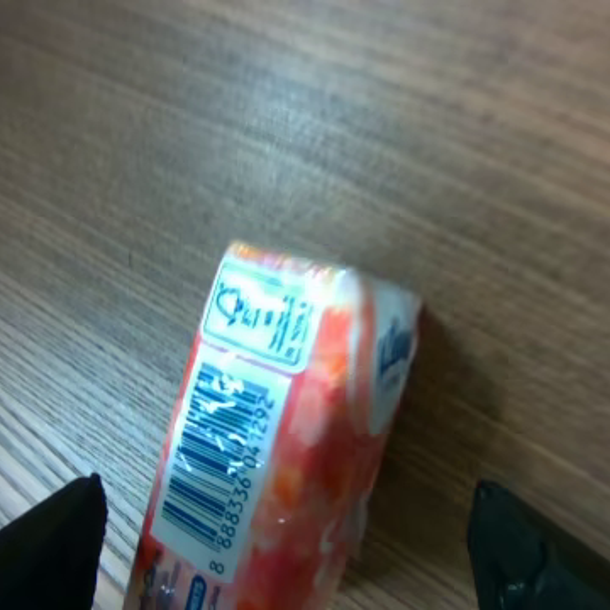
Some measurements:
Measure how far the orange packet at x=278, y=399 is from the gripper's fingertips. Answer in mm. Around 28 mm
